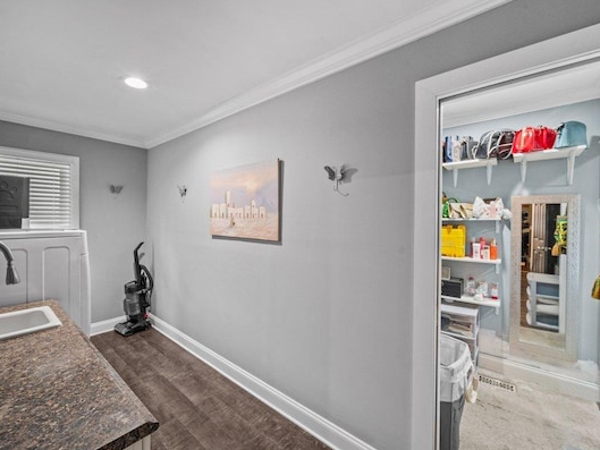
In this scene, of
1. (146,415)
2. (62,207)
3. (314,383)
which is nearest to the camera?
(146,415)

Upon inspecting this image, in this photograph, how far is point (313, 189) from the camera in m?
1.91

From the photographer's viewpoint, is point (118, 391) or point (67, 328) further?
point (67, 328)

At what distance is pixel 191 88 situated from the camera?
228 centimetres

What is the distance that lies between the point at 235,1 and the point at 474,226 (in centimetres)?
286

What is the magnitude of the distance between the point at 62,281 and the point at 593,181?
4227mm

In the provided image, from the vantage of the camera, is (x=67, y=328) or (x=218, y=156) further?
(x=218, y=156)

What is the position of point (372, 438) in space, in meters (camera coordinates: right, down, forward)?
(0.42, 1.22, 1.63)

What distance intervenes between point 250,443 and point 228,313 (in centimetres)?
104

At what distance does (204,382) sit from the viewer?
2.49 meters

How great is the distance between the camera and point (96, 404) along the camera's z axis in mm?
923

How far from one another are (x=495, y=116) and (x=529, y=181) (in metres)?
0.72

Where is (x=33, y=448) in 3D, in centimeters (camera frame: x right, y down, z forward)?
(-69, 58, 75)

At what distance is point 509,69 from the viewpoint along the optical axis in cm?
116

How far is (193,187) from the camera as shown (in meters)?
3.04

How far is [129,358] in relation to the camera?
286 centimetres

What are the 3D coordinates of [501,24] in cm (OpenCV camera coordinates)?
(88, -87, 119)

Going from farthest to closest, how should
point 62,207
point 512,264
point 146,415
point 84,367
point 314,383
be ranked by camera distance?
1. point 62,207
2. point 512,264
3. point 314,383
4. point 84,367
5. point 146,415

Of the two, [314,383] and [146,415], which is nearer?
[146,415]

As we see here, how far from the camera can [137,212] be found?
12.5 ft

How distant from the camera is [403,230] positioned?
1.50 metres

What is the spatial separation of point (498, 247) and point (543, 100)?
54.5 inches

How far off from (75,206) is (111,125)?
102 cm
